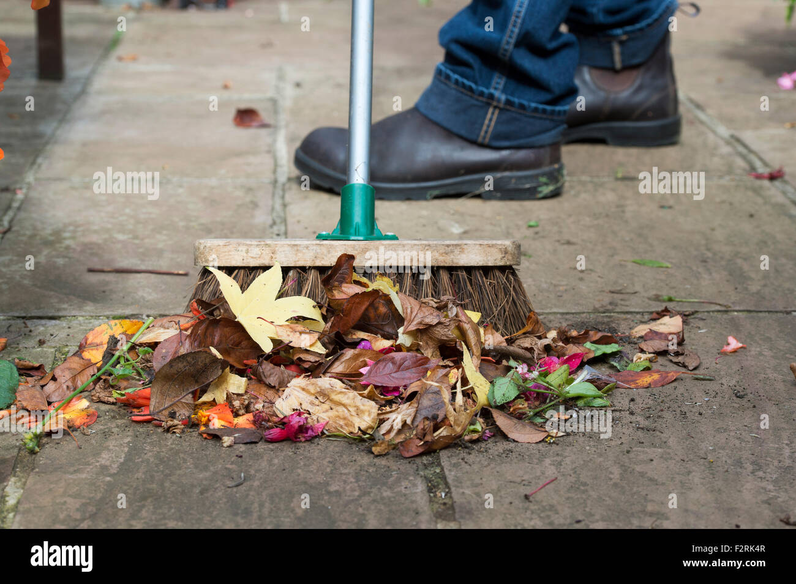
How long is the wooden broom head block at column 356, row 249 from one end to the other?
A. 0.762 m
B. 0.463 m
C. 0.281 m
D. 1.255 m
C
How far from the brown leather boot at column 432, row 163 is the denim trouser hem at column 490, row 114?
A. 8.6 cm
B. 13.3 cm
A
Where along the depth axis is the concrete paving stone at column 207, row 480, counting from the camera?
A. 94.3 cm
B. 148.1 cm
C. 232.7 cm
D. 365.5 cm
A
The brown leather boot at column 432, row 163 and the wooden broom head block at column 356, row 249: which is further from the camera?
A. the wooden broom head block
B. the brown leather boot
B
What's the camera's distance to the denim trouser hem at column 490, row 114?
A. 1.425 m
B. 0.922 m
A
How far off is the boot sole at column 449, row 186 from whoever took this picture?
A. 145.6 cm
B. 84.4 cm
A
